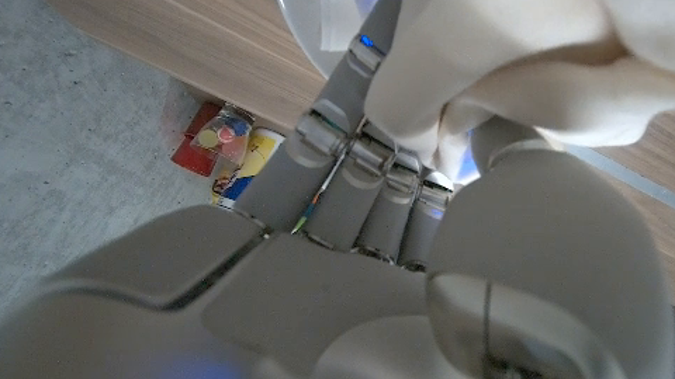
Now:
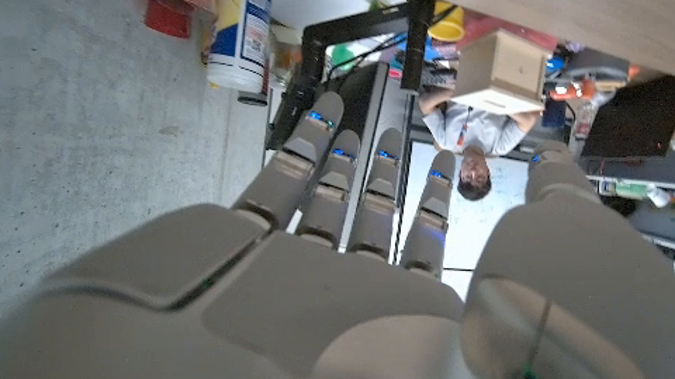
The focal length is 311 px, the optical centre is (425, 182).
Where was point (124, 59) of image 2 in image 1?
[135, 187]
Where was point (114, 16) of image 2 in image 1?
[145, 151]
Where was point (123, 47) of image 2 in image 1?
[139, 176]
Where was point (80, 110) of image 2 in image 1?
[62, 237]
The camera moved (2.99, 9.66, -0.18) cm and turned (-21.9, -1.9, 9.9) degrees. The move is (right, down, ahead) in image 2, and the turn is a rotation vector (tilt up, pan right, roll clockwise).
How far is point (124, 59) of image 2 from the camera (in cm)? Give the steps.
Same point in image 1: (135, 187)
Lens distortion: small, but non-square pixels can throw off triangulation
Depth by eye ~ 62.3 cm
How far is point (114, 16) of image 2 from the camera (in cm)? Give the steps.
Same point in image 1: (145, 151)
Lens distortion: small, but non-square pixels can throw off triangulation
Depth by eye ~ 58.2 cm
